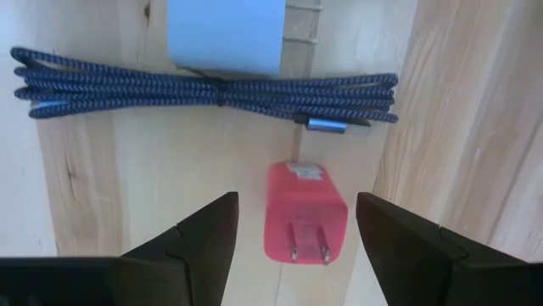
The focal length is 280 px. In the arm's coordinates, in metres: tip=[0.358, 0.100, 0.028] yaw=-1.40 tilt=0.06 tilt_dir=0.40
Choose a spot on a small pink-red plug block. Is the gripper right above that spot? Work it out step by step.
Small pink-red plug block: pixel (306, 212)
Going straight down, the gripper lands at: (298, 199)
Error right in the picture ≈ 0.003 m
Error up in the picture ≈ -0.006 m
Picture right, in the arm's axes = (cos(yaw), sin(yaw)) = (cos(-1.40), sin(-1.40)) = (0.170, -0.985)
Picture up, in the arm's axes = (-sin(yaw), cos(yaw)) = (0.985, 0.170)
Move = error right × picture right + error up × picture up = 0.003 × (0.170, -0.985) + (-0.006) × (0.985, 0.170) = (-0.005, -0.004) m
Goal = tip + move = (0.358, 0.100) + (-0.005, -0.004) = (0.353, 0.096) m
Distance to move = √((-0.005)² + (-0.004)²) = 0.006 m
Lined up (within 0.02 m)? 0.006 < 0.02, so yes
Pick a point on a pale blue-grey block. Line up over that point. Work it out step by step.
Pale blue-grey block: pixel (226, 31)
Going straight down, the gripper lands at: (298, 199)
Error right in the picture ≈ -0.029 m
Error up in the picture ≈ 0.064 m
Picture right, in the arm's axes = (cos(yaw), sin(yaw)) = (cos(-1.40), sin(-1.40)) = (0.170, -0.985)
Picture up, in the arm's axes = (-sin(yaw), cos(yaw)) = (0.985, 0.170)
Move = error right × picture right + error up × picture up = -0.029 × (0.170, -0.985) + 0.064 × (0.985, 0.170) = (0.058, 0.039) m
Goal = tip + move = (0.358, 0.100) + (0.058, 0.039) = (0.416, 0.139) m
Distance to move = √(0.058² + 0.039²) = 0.070 m
Lined up before moving (within 0.02 m)? 0.070 ≥ 0.02, so no
